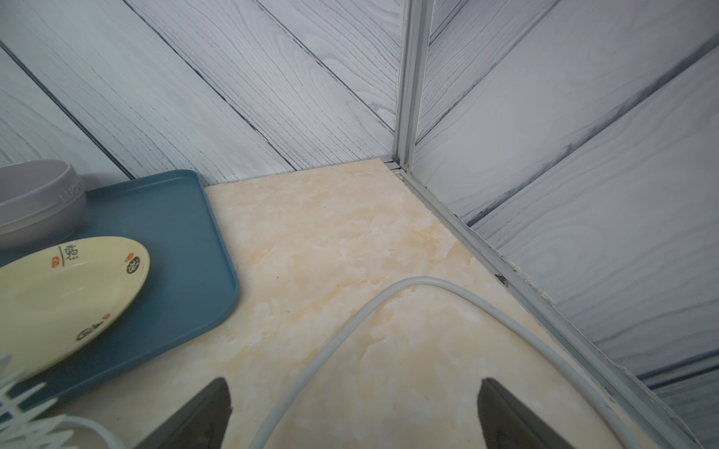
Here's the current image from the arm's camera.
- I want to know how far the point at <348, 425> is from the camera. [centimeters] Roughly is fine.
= 16
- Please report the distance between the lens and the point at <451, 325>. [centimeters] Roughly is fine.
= 21
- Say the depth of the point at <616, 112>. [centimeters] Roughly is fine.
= 21
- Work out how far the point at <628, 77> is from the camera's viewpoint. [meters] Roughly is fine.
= 0.20
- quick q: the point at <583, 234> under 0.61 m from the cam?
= Yes.
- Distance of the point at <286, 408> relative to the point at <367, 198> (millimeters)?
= 244
